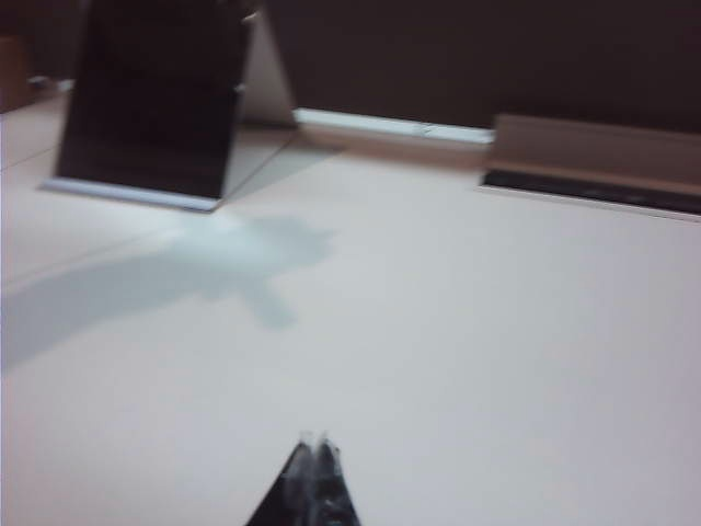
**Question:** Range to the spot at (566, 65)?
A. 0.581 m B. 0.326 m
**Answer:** A

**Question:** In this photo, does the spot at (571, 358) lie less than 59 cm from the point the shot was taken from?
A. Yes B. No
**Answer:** A

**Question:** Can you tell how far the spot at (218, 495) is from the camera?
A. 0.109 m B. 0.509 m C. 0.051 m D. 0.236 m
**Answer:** D

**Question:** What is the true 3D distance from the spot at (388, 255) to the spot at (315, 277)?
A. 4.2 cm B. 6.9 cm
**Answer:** B

